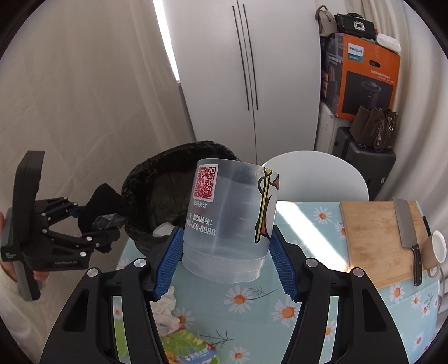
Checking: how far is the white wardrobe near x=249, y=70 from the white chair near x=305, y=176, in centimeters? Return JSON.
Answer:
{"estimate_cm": 87.0}
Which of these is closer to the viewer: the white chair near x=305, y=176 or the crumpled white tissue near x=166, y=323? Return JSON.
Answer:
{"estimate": "crumpled white tissue"}
